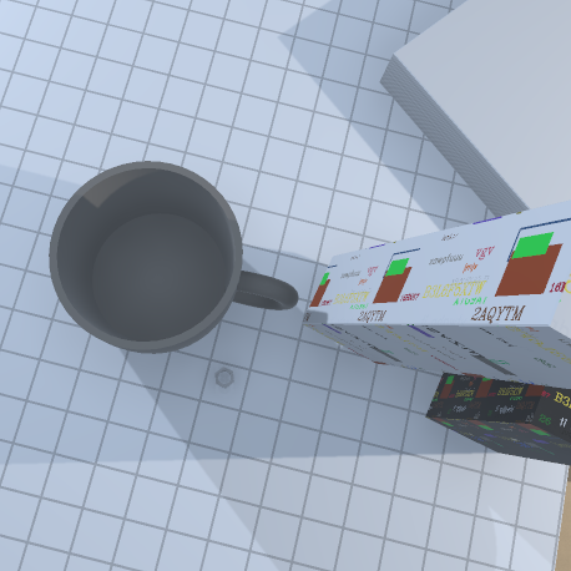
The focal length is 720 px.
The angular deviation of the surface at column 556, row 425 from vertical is 90°.
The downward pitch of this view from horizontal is 80°.
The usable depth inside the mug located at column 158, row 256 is 6.6 centimetres.
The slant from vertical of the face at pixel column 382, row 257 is 14°.
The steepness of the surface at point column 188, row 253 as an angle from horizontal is 0°.
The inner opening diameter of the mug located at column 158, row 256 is 8.0 centimetres.
